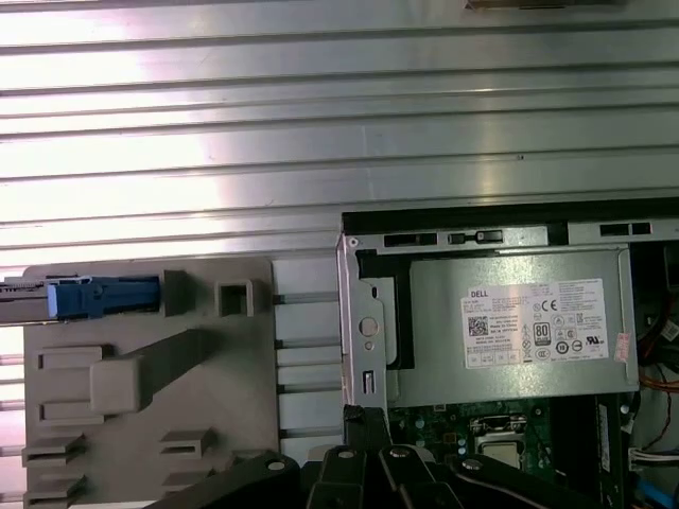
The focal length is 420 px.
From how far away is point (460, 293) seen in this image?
220 millimetres

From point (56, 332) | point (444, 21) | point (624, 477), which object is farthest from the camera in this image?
point (444, 21)

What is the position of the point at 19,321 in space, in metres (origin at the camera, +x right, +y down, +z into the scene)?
(-0.168, 0.033, 0.218)

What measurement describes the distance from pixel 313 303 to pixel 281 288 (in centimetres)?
3.1

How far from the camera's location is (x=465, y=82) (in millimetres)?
386

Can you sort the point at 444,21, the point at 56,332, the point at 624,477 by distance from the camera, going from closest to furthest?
the point at 624,477 → the point at 56,332 → the point at 444,21

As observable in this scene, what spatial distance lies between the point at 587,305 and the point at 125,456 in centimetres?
37.6

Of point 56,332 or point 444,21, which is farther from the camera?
point 444,21

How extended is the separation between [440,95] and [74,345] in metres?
0.39

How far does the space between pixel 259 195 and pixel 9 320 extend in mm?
210

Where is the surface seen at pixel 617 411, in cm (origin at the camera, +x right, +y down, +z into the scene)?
(21.7, 11.9, 32.4)

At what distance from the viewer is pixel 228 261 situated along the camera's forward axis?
0.37 meters

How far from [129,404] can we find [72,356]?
170mm

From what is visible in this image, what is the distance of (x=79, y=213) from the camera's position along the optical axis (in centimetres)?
37.3

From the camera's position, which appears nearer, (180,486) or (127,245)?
(180,486)

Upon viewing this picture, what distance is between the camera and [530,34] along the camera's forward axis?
0.39m

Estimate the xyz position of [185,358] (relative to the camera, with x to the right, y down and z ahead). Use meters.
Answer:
(-0.120, 0.077, 0.325)

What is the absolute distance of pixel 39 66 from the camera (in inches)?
14.82

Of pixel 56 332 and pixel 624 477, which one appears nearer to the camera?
pixel 624 477

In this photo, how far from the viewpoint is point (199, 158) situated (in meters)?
0.38

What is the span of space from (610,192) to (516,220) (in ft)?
0.79

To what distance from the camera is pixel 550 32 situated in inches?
15.32

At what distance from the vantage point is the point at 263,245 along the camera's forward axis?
14.82 inches
